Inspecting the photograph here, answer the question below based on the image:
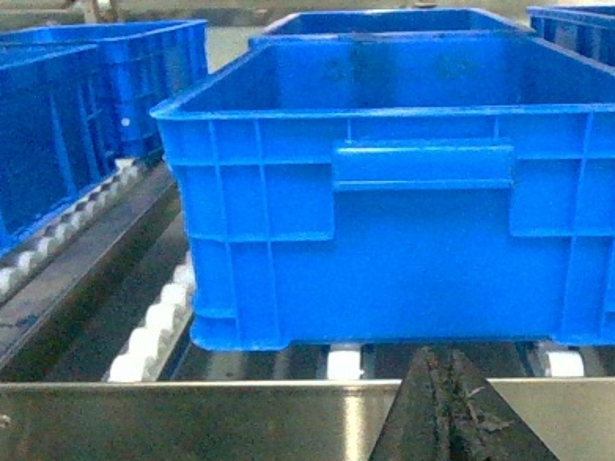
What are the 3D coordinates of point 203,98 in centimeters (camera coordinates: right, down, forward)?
(-7.2, -9.3, 45.8)

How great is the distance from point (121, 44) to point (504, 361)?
664 mm

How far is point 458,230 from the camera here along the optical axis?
0.380m

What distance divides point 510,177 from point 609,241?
8.4 centimetres

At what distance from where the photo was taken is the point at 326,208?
0.383 metres

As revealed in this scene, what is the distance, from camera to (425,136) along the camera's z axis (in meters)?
0.360

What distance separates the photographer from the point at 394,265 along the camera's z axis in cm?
39.5

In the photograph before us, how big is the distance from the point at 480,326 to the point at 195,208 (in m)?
0.199

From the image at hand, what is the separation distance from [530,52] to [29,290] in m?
0.553

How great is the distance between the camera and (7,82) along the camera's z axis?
0.640 meters

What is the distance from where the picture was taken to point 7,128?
642 millimetres

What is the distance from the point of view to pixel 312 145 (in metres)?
0.369

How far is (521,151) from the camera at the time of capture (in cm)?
35.6

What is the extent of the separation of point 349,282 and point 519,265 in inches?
4.27

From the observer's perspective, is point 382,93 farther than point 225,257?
Yes

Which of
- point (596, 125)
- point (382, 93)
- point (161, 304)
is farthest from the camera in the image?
point (382, 93)

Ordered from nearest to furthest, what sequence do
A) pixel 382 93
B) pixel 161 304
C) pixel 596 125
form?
pixel 596 125 → pixel 161 304 → pixel 382 93

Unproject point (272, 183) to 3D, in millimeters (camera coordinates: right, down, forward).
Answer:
(-20, -28, 382)

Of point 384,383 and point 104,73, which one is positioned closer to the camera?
point 384,383

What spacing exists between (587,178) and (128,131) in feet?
2.256

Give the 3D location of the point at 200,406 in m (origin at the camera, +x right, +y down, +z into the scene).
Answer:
(-0.062, 0.103, 0.370)

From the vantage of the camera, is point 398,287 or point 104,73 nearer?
point 398,287

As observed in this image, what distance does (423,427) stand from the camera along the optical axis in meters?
0.079
